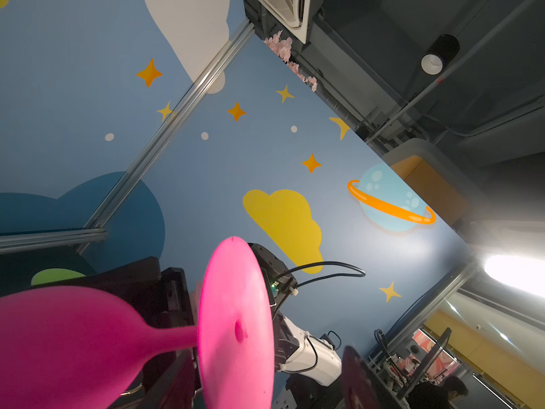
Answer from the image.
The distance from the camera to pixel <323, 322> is 78.1 cm.
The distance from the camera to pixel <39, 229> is 63.9 cm.
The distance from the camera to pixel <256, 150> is 80.3 cm.
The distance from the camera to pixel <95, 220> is 79.5 cm.
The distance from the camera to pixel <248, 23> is 78.2 cm.
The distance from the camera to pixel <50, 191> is 59.5 cm.
